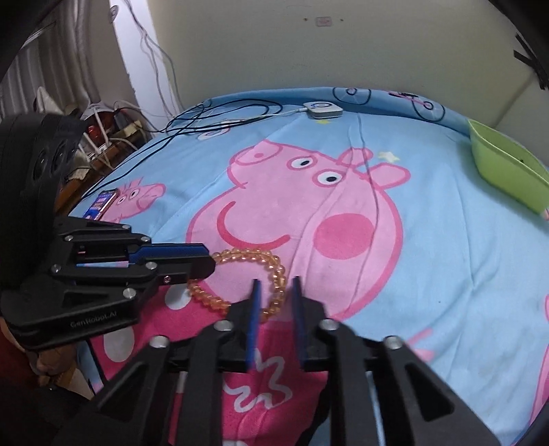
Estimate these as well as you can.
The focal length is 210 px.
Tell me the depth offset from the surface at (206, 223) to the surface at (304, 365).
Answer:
-0.118 metres.
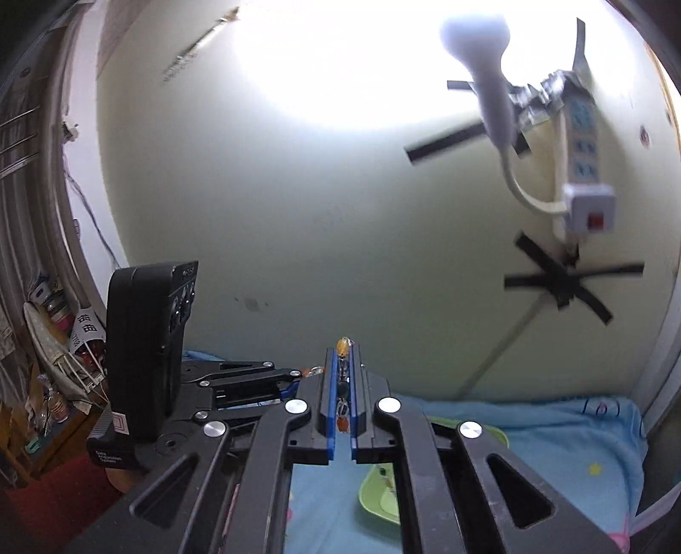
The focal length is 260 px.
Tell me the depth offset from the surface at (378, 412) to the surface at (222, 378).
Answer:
0.071 metres.
